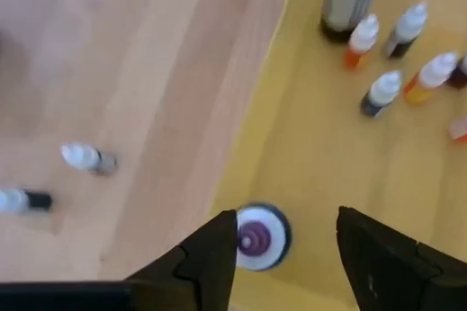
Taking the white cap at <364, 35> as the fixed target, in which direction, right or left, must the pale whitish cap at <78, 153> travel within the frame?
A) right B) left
A
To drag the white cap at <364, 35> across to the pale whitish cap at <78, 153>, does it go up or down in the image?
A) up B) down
B
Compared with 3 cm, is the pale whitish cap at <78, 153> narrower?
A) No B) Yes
B
